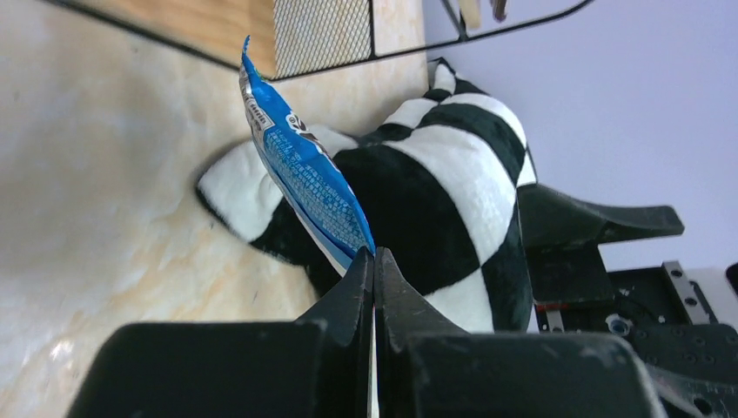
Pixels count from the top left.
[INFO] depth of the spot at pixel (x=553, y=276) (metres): 0.262
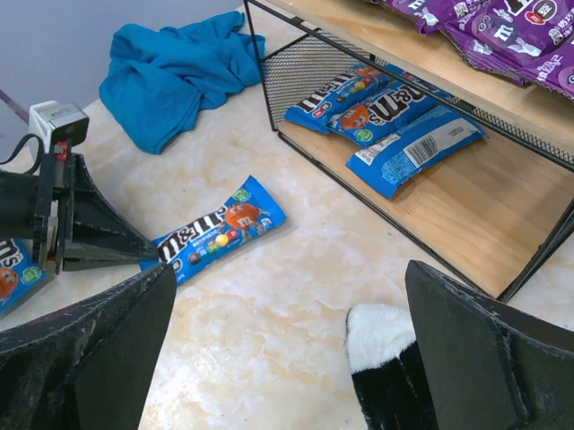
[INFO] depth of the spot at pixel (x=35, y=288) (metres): 0.380
